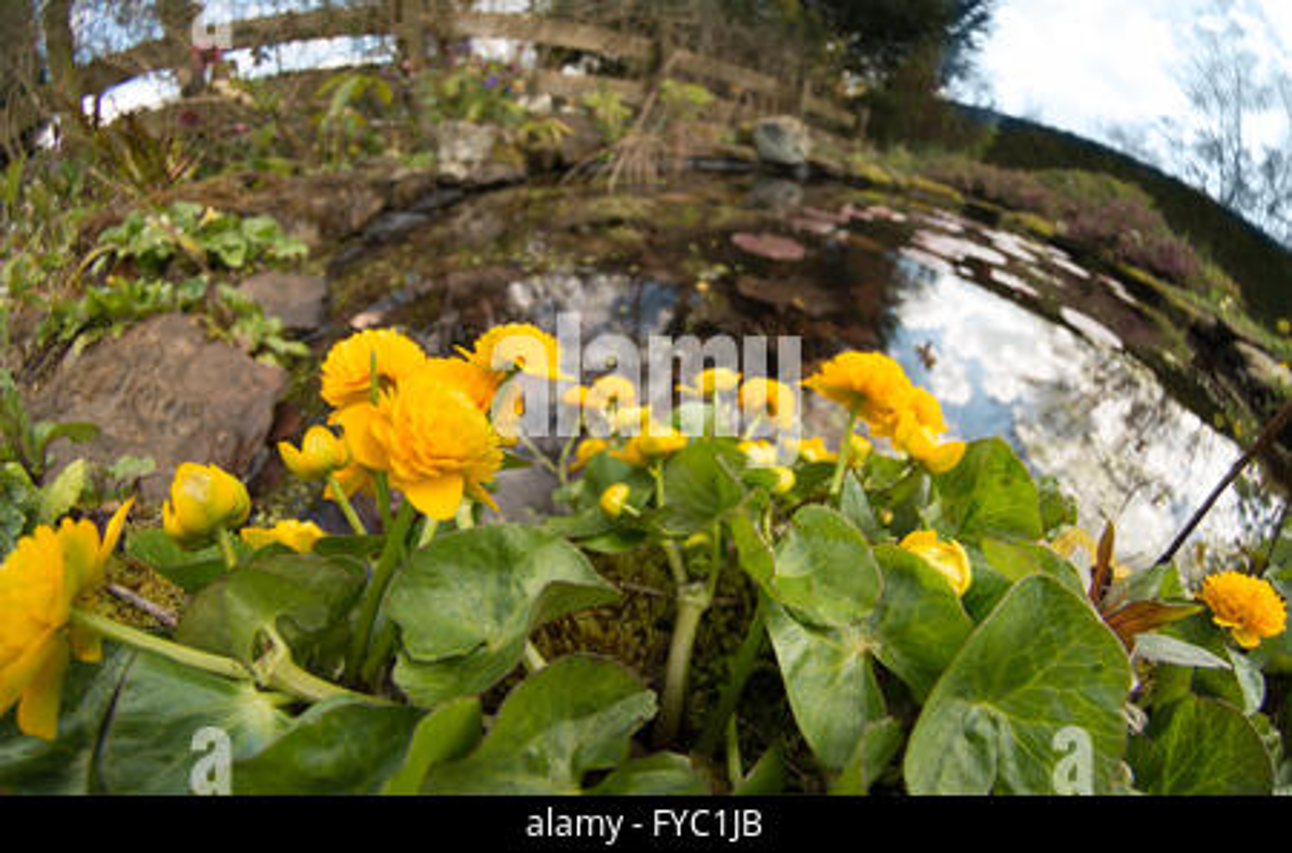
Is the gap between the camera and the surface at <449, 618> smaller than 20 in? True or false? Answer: true
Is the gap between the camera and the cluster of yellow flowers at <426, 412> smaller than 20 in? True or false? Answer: true
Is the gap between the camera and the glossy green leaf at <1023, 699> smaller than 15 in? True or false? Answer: true
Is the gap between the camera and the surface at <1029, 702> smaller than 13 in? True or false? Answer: true
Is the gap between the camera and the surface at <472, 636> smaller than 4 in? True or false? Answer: false
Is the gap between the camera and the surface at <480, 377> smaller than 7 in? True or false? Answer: false
